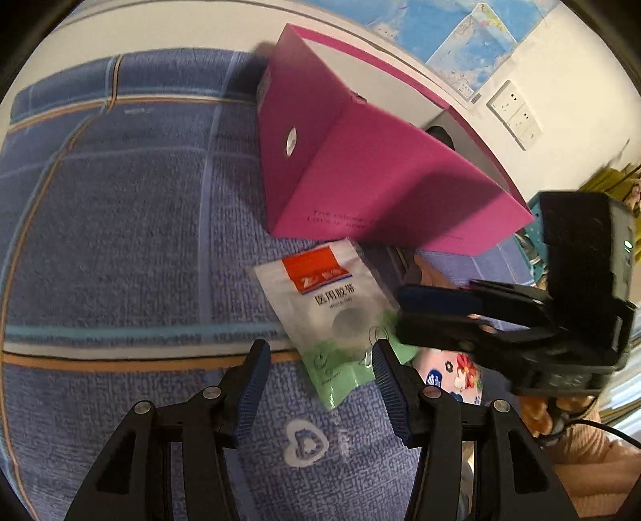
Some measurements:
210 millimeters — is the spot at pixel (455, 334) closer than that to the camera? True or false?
true
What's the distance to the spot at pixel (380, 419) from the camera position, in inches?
Looks like 5 inches.
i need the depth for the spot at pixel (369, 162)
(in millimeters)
The spot at pixel (369, 162) sits about 114 millimeters away.
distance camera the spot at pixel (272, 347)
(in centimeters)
Close to 13 centimeters.
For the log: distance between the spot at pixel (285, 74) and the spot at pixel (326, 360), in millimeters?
Just about 210 millimeters.
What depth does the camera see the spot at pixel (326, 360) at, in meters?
Maybe 0.13 meters.
